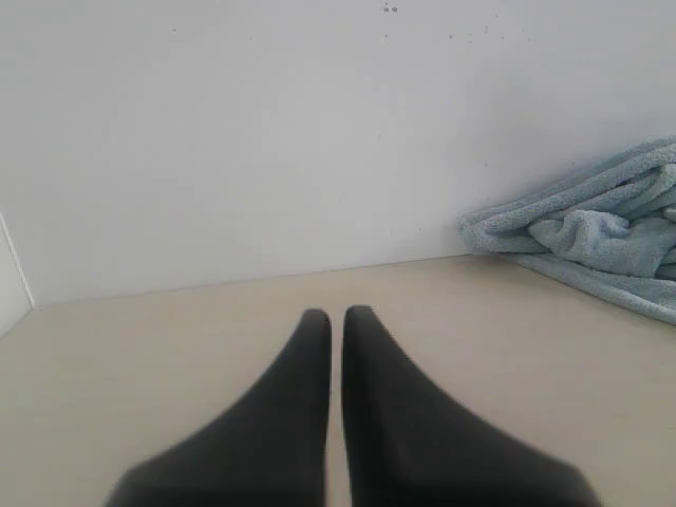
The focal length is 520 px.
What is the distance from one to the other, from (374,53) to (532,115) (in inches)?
8.19

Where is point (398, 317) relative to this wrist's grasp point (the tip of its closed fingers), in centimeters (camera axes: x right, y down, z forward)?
(6.8, 6.5, 45.8)

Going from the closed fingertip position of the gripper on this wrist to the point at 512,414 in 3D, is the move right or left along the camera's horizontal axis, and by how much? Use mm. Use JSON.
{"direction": "right", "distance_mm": 139}

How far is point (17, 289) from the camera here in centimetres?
71.0

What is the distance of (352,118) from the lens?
25.22 inches

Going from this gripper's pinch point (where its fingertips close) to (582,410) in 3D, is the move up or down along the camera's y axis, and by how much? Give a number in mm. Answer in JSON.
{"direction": "down", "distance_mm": 109}

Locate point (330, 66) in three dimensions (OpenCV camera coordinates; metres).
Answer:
(-0.007, -0.195, 0.618)

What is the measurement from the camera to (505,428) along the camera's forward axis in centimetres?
40.3

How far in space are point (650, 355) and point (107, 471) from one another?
0.466 metres

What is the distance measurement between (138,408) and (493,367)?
0.327m

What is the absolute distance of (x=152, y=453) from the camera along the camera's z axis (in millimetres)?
424

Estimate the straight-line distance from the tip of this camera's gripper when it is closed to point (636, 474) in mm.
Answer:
331

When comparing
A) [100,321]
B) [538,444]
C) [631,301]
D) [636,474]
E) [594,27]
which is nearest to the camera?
[636,474]

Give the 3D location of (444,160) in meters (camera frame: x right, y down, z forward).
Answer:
(0.137, -0.089, 0.659)

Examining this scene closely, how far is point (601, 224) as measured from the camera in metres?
0.604

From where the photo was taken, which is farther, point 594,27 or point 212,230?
point 212,230

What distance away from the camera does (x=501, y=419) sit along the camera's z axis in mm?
413

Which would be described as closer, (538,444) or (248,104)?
(538,444)

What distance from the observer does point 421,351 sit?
51.1 cm

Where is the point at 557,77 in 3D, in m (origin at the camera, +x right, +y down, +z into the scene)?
(0.262, -0.181, 0.621)

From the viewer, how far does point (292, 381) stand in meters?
0.082

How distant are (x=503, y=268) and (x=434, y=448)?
629 mm

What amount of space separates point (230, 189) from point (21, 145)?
261 millimetres

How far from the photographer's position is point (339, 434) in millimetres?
421

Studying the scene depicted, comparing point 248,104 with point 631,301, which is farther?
point 248,104

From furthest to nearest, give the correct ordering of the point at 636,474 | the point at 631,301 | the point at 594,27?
the point at 594,27 > the point at 631,301 > the point at 636,474

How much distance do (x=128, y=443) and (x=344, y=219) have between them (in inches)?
14.39
